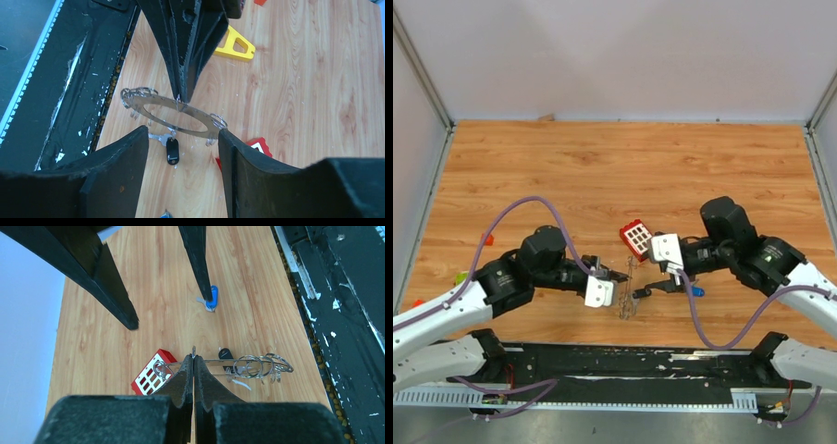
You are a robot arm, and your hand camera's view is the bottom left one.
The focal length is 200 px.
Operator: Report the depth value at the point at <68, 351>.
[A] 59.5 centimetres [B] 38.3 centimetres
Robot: [A]
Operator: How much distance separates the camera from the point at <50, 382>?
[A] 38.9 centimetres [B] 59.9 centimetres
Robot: [B]
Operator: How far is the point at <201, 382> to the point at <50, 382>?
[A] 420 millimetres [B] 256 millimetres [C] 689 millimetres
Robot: [C]
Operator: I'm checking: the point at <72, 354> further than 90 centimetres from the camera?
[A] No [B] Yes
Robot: [A]
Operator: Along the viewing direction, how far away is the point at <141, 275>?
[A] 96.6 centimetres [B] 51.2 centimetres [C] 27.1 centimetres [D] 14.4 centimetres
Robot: [B]
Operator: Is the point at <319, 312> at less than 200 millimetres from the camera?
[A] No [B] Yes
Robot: [A]
